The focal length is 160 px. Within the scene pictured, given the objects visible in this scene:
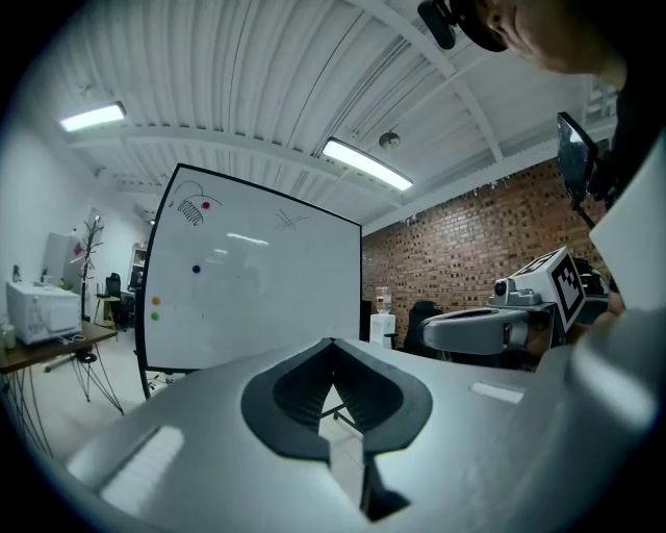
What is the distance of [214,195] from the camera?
588mm

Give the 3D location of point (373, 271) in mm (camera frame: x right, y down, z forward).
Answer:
(813, 154, 3116)

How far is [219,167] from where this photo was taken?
1.855m

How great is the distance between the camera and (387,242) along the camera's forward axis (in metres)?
2.869

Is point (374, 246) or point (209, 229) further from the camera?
point (374, 246)

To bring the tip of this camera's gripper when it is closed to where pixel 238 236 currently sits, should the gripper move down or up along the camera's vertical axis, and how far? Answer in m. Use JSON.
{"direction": "up", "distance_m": 0.175}

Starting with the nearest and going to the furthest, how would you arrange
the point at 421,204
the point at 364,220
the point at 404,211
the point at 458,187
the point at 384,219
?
the point at 458,187 → the point at 421,204 → the point at 404,211 → the point at 384,219 → the point at 364,220

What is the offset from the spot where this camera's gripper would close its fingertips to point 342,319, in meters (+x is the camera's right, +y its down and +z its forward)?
(0.056, 0.300, 0.856)

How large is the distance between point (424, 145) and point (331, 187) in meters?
1.449

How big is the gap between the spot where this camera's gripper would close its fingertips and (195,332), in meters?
0.710

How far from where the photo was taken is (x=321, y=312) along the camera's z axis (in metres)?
0.870

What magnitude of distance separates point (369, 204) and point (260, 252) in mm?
2766

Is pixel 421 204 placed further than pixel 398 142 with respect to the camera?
Yes

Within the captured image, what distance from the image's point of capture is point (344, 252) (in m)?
1.048

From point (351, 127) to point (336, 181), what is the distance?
74.4 cm

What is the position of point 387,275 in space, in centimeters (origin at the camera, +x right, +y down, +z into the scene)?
(99.7, 21.5, 276.8)

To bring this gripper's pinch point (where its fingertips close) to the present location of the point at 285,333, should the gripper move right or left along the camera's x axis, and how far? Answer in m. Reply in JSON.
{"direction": "left", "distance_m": 0.242}

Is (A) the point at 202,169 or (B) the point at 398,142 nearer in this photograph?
(A) the point at 202,169

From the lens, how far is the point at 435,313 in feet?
5.783

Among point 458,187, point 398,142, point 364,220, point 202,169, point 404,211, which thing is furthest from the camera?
point 364,220

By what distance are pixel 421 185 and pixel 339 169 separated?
1396 millimetres

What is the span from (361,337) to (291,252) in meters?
0.768

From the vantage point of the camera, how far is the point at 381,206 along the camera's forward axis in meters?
3.013

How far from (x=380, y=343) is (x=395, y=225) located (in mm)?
2038

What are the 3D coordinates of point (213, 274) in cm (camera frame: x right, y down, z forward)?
(-49.7, 4.5, 56.7)

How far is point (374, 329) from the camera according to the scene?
240.3cm

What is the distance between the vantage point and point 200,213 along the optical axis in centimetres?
54.6
